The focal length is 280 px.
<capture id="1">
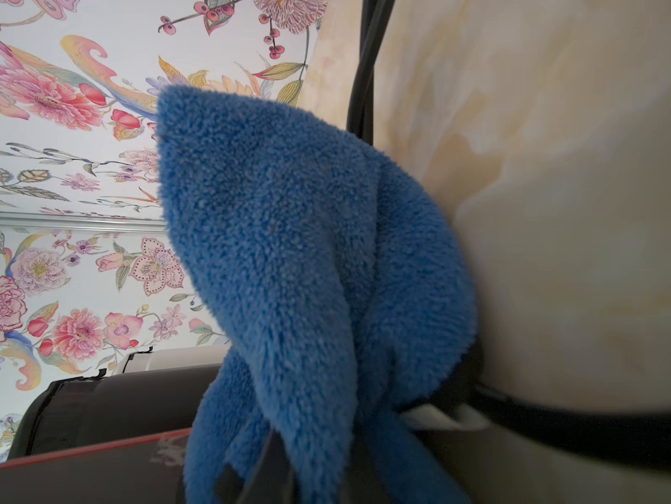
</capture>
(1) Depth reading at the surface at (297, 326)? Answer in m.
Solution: 0.066 m
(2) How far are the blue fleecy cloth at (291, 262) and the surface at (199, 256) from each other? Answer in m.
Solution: 0.024 m
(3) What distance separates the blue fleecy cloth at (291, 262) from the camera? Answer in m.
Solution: 0.068 m
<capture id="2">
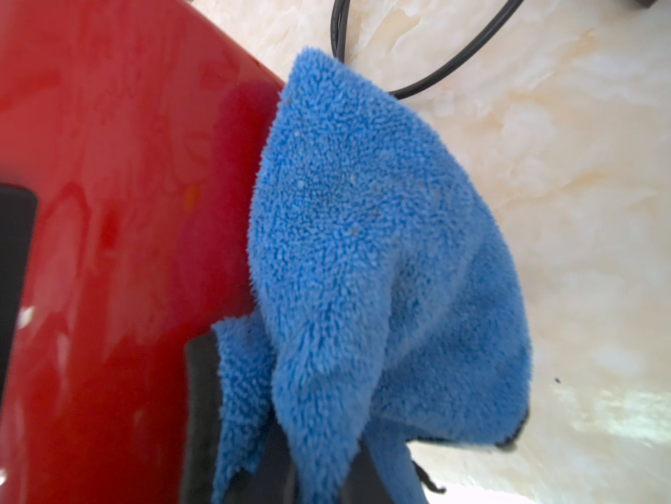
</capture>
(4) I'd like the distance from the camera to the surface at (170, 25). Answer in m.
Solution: 0.073 m
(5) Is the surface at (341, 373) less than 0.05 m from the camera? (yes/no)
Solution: no
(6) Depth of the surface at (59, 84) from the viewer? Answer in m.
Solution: 0.060 m
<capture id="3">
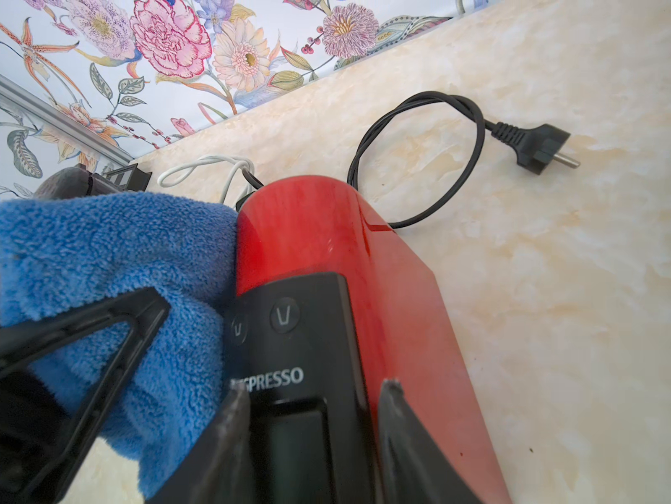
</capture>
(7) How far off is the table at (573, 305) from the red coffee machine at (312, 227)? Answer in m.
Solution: 0.230 m
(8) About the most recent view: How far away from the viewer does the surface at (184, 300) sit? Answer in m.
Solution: 0.109 m
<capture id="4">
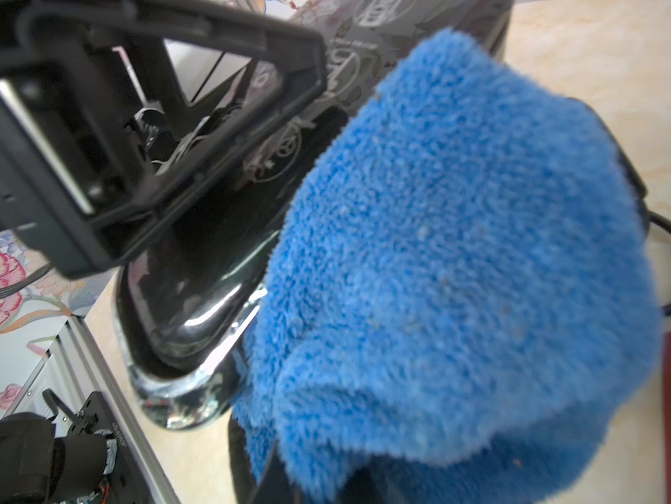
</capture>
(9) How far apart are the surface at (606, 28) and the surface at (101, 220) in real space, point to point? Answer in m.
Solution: 0.488 m
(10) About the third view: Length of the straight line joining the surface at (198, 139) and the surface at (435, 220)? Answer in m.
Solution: 0.549 m
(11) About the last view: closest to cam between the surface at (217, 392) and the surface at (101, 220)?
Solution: the surface at (101, 220)
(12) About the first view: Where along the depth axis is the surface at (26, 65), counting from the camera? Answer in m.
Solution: 0.307 m
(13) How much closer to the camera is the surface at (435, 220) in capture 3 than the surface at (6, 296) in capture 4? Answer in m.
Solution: 0.148 m
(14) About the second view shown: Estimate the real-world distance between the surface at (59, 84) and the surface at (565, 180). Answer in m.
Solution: 0.219 m
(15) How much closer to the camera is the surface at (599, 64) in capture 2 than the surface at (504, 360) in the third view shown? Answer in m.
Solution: 0.082 m
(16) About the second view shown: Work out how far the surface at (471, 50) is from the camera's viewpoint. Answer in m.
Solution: 0.179 m
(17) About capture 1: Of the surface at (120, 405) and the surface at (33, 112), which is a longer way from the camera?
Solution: the surface at (33, 112)
